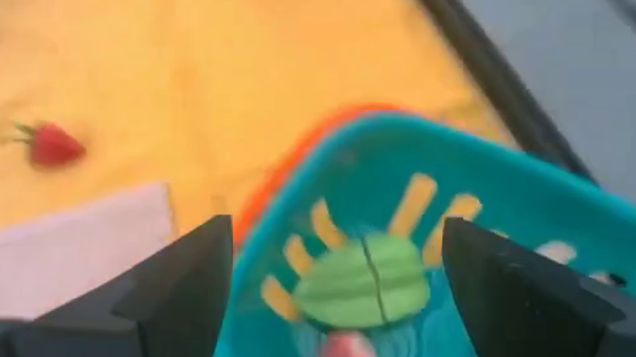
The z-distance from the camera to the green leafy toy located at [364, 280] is 243 millimetres.
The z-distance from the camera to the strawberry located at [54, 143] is 309 millimetres.
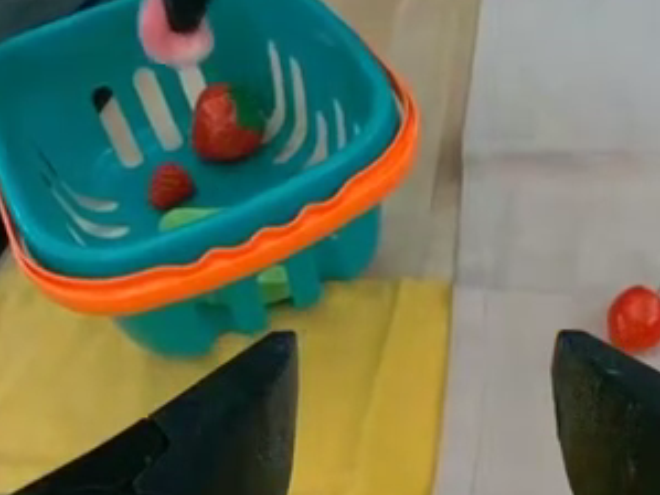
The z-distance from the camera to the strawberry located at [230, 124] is 403 millimetres.
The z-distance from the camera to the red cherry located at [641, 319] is 283 millimetres.
